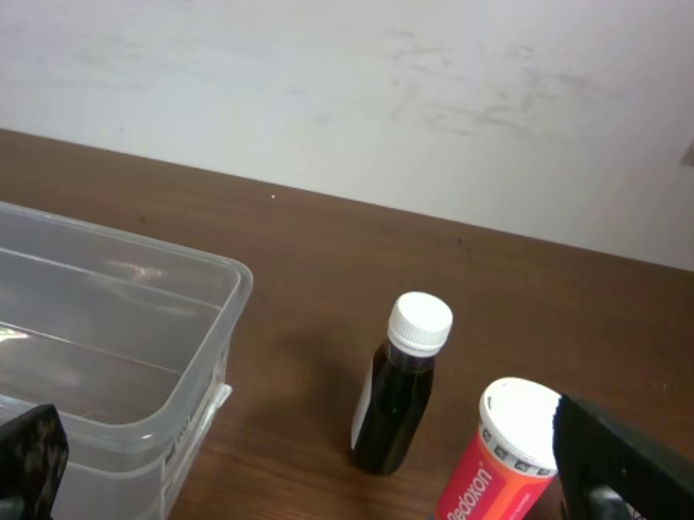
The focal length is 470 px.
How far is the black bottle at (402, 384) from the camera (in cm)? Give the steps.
True span ~ 3.2 cm
Edge pixels: (369, 373), (428, 393)
Span in the image = sqrt((428 - 369)**2 + (393 - 373)**2) = 62 px
Depth = focal length * true span / span in the image = 470 * 3.2 / 62 = 24.3 cm
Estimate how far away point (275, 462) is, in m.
0.280
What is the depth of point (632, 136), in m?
0.542
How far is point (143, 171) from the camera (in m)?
0.620
